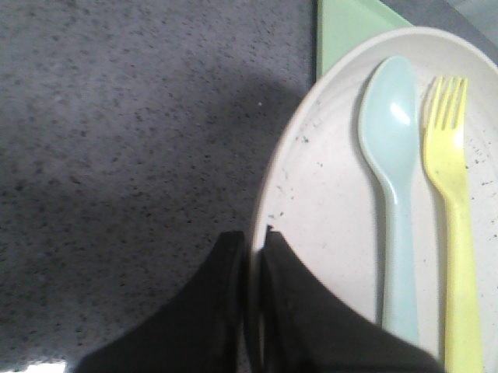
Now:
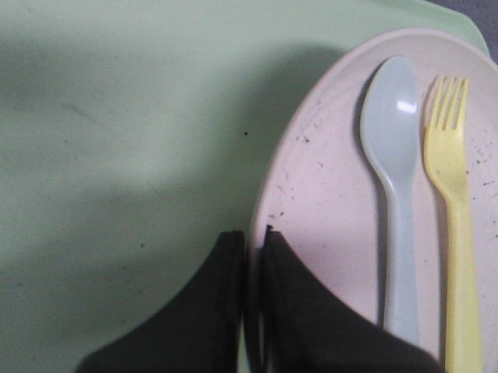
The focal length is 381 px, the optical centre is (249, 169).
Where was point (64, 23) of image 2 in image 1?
[353, 39]
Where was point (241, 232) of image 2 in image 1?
on the gripper
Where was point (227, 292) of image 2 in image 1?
on the gripper
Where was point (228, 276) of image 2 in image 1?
on the gripper
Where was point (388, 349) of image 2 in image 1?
on the gripper
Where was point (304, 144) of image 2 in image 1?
moved
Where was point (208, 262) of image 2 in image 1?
on the gripper
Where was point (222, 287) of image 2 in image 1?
on the gripper
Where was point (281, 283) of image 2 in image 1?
on the gripper
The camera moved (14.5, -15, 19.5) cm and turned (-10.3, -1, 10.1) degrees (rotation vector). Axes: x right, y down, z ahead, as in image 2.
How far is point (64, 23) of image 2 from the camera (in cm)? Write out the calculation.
Same point in image 1: (353, 39)
Lens distortion: small
Corrected for the turn = (353, 39) rotated by (10.3, 1, -10.1) degrees = (337, -63)
Disparity in x = 337 - 64 = 273 px
Pixels from centre = 337 - 249 = 88 px
Depth = (focal length · move right - pixels from centre · move ahead) / disparity = (381 · 14.5 - 88 · 19.5) / 273 = (5524.5 - 1716) / 273 = 3808.5 / 273 = 14.0 cm
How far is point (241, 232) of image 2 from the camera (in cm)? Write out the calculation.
Same point in image 1: it moves with the camera, so can't triangulate
Depth ≈ 11.6 cm
